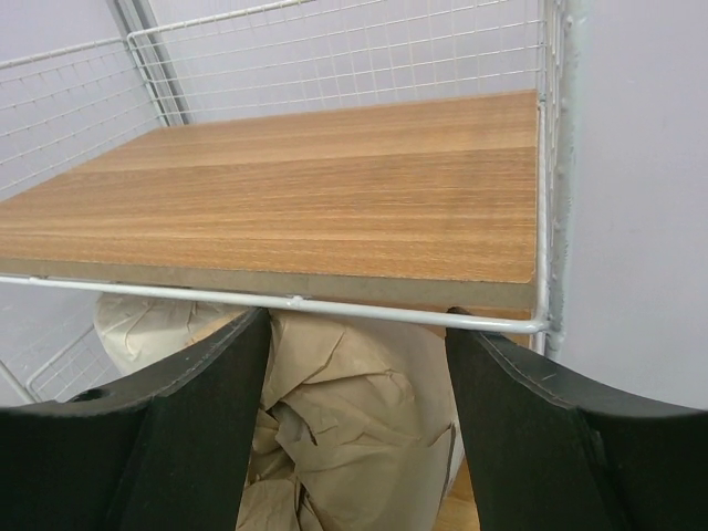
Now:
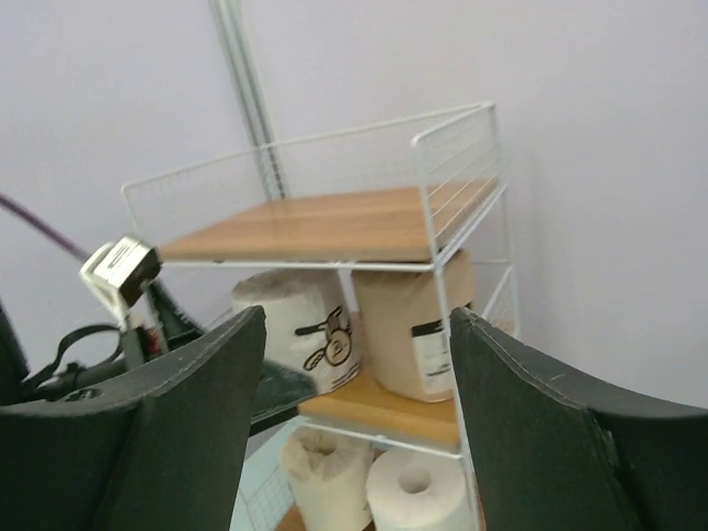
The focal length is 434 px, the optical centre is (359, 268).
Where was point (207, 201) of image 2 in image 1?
[56, 124]
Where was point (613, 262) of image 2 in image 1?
[655, 211]
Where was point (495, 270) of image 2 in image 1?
hidden
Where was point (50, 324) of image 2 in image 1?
out of view
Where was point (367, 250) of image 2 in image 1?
[365, 280]
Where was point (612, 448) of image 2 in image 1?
on the gripper
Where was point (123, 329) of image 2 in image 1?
moved
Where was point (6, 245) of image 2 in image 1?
out of view
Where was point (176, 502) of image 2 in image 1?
on the gripper
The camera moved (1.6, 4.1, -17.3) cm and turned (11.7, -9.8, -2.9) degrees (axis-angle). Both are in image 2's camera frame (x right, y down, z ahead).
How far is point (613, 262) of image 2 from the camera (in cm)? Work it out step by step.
Same point in image 1: (655, 211)
Lens distortion: small
Without the rotation = (655, 211) rotated by (-11.7, 9.8, 2.9) degrees = (779, 318)
Parallax in x = 779 − 613 = 166 px
Pixels from centre = 779 − 359 = 420 px
Depth = (focal length × move right − pixels from centre × move ahead) / parallax = (434 × 1.6 − 420 × (-17.3)) / 166 = (694.4 − (-7266)) / 166 = 7960.4 / 166 = 48.0 cm
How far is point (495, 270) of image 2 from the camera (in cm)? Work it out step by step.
Same point in image 1: hidden, so can't triangulate
Depth by eye ≈ 57.1 cm
